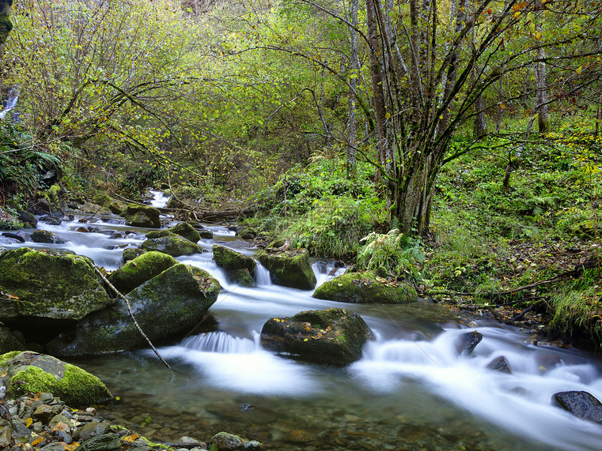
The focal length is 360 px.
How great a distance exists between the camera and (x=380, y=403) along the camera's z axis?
4.05 metres

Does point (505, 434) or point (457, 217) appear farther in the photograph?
point (457, 217)

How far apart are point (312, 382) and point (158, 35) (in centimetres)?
1049

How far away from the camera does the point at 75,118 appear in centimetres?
850

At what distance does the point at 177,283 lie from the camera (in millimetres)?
5158

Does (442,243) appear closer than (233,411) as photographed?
No

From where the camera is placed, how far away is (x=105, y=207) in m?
15.6

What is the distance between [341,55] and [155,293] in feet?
43.5

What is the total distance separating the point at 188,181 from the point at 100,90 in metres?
12.5

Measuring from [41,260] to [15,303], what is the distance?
1.86 ft

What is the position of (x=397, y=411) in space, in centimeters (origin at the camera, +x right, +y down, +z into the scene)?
(104, 201, 388)

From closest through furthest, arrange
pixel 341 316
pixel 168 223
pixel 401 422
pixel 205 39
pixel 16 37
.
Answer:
1. pixel 401 422
2. pixel 341 316
3. pixel 16 37
4. pixel 168 223
5. pixel 205 39

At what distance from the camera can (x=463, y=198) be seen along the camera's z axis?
1148 centimetres

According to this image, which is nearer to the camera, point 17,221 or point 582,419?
point 582,419

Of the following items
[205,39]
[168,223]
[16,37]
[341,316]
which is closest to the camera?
[341,316]

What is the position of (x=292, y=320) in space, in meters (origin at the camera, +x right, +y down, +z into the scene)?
(-0.13, 1.39, 5.24)

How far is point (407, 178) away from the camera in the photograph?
26.1 feet

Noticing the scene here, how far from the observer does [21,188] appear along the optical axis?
10438mm

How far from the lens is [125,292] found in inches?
206

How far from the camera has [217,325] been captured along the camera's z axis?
5.67 meters

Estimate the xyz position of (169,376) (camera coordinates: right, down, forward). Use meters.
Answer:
(-1.58, 1.82, 4.32)

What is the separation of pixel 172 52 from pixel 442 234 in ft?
44.6

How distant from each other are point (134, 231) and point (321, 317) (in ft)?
28.6
